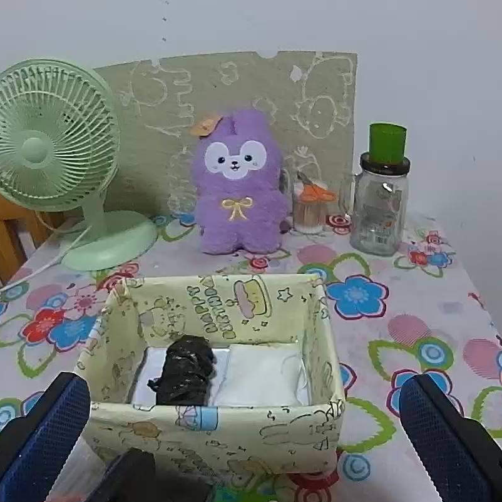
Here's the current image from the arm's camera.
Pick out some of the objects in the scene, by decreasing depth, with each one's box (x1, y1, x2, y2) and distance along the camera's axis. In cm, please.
1. purple plush toy: [192, 108, 290, 254], 54.3 cm
2. glass jar: [341, 152, 410, 257], 50.9 cm

